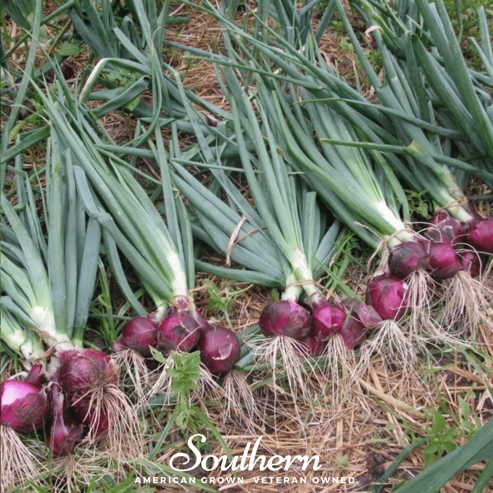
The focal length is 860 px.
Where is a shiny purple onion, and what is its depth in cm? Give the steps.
Position in the image: (63, 425)
Edges: (57, 385), (67, 454)
Apparent size = sqrt((67 - 57)^2 + (454 - 385)^2) = 70 px
Physical size: about 7.7 cm
Distance from the camera = focal length * physical size / apparent size = 860 * 7.7 / 70 = 94.6 cm
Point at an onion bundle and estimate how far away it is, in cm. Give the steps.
Position in the image: (275, 249)
Edges: (226, 72), (341, 382)
Apparent size = sqrt((341 - 226)^2 + (382 - 72)^2) = 331 px
Physical size: about 41.4 cm
Distance from the camera = focal length * physical size / apparent size = 860 * 41.4 / 331 = 107.6 cm
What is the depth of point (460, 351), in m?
1.02
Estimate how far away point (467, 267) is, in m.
1.05
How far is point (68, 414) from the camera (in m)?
0.95
